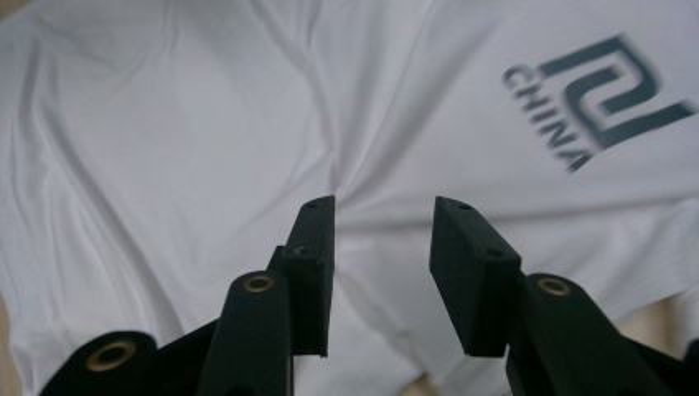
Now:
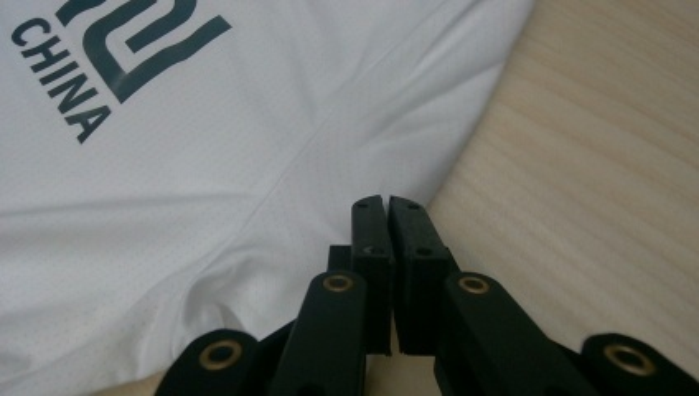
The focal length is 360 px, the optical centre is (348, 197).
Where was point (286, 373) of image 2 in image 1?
on the gripper
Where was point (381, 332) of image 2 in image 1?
on the gripper
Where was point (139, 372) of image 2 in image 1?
out of view
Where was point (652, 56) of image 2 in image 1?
out of view
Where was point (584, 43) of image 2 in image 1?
out of view
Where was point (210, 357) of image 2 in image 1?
on the gripper
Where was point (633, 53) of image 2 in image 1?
out of view
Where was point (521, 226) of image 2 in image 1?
out of view
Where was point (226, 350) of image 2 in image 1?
on the gripper
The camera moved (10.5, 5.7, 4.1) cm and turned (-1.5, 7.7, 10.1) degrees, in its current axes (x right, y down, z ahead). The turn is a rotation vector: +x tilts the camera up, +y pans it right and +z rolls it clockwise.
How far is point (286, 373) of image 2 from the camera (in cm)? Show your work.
In image 1: it moves with the camera, so can't triangulate
Depth by eye ≈ 5.0 cm
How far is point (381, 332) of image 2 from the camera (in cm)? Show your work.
In image 1: it moves with the camera, so can't triangulate
Depth by eye ≈ 7.8 cm
